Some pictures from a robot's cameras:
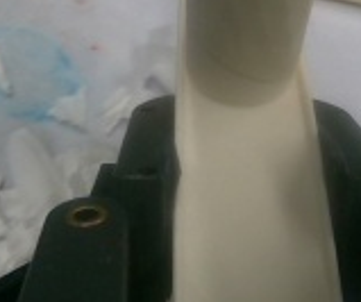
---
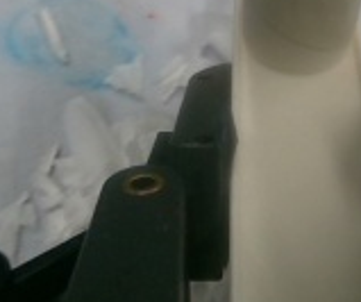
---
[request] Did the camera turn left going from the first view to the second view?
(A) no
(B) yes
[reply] B
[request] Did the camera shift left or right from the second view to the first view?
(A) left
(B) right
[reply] B
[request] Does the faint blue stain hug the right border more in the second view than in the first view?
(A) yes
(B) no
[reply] A
